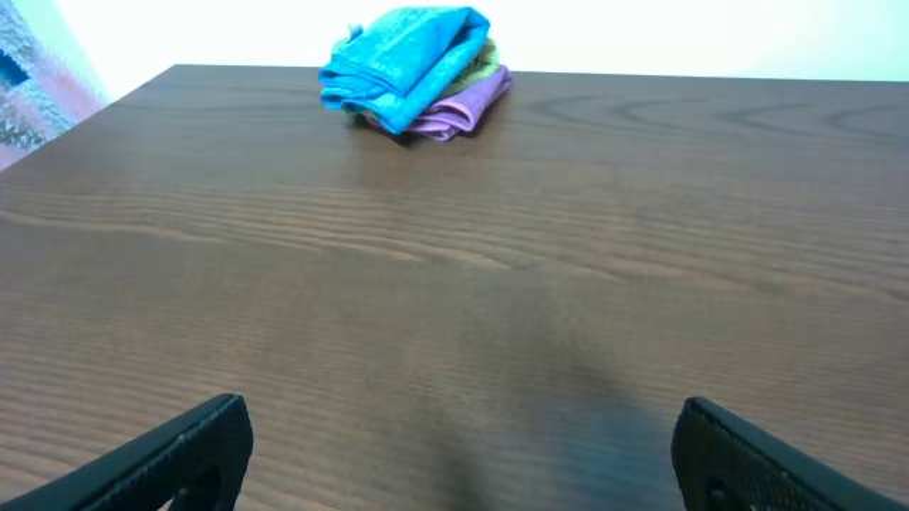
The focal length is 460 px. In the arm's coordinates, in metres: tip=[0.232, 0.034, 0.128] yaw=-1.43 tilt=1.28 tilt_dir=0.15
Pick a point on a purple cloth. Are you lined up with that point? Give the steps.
Purple cloth: at (452, 114)
Going straight down, the gripper lands: below the picture
Error right in the picture ≈ -0.009 m
Error up in the picture ≈ 0.369 m
Picture right, in the arm's axes = (cos(yaw), sin(yaw)) = (cos(-1.43), sin(-1.43)) = (0.140, -0.990)
Picture up, in the arm's axes = (-sin(yaw), cos(yaw)) = (0.990, 0.140)
Move = error right · picture right + error up · picture up = -0.009 · (0.140, -0.990) + 0.369 · (0.990, 0.140) = (0.364, 0.061) m
New position = tip + move = (0.232, 0.034) + (0.364, 0.061) = (0.596, 0.095) m
Distance to move = √(0.364² + 0.061²) = 0.369 m
Lined up (within 0.02 m)? 0.369 ≥ 0.02, so no
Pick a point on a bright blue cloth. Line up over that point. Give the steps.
Bright blue cloth: at (387, 75)
Going straight down, the gripper lands: below the picture
Error right in the picture ≈ -0.062 m
Error up in the picture ≈ 0.343 m
Picture right, in the arm's axes = (cos(yaw), sin(yaw)) = (cos(-1.43), sin(-1.43)) = (0.140, -0.990)
Picture up, in the arm's axes = (-sin(yaw), cos(yaw)) = (0.990, 0.140)
Move = error right · picture right + error up · picture up = -0.062 · (0.140, -0.990) + 0.343 · (0.990, 0.140) = (0.331, 0.109) m
New position = tip + move = (0.232, 0.034) + (0.331, 0.109) = (0.563, 0.143) m
Distance to move = √(0.331² + 0.109²) = 0.348 m
Already lined up (within 0.02 m)? 0.348 ≥ 0.02, so no
